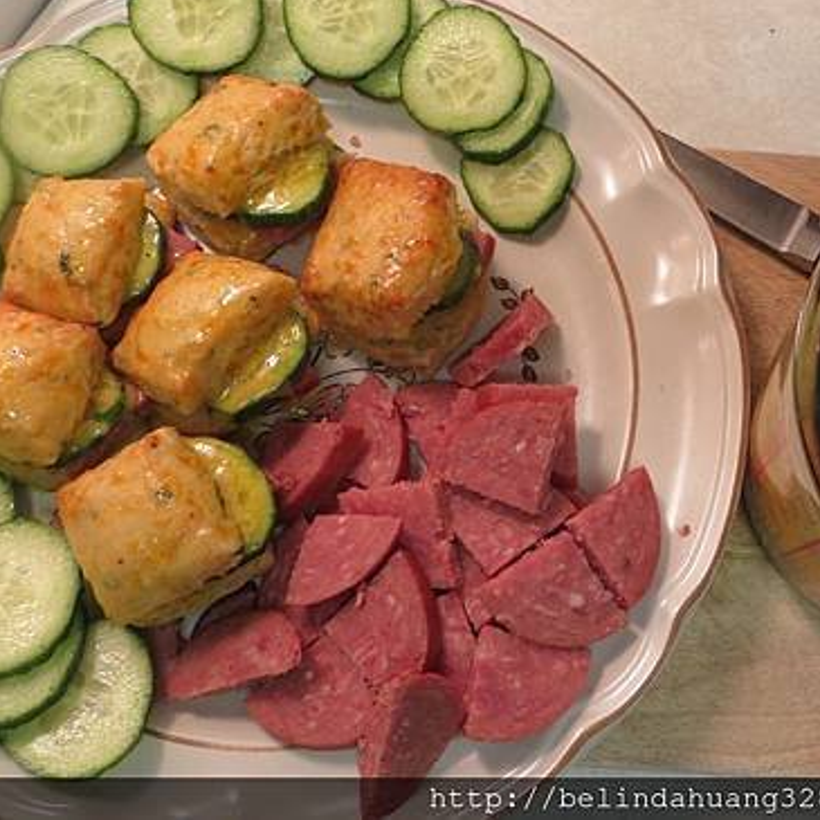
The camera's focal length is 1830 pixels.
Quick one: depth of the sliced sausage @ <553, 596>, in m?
The sliced sausage @ <553, 596> has a depth from the camera of 0.512m.

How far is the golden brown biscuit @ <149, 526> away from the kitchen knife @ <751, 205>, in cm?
Measured point to point, the golden brown biscuit @ <149, 526> and the kitchen knife @ <751, 205> are 20.7cm apart.

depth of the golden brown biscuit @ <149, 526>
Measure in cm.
Seen from the camera, the golden brown biscuit @ <149, 526> lies at a depth of 49.6cm.

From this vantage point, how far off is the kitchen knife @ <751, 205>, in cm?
In this image, the depth of the kitchen knife @ <751, 205> is roughly 56.4cm.

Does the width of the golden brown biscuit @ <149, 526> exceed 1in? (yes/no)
Yes

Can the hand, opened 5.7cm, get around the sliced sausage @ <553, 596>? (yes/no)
Yes

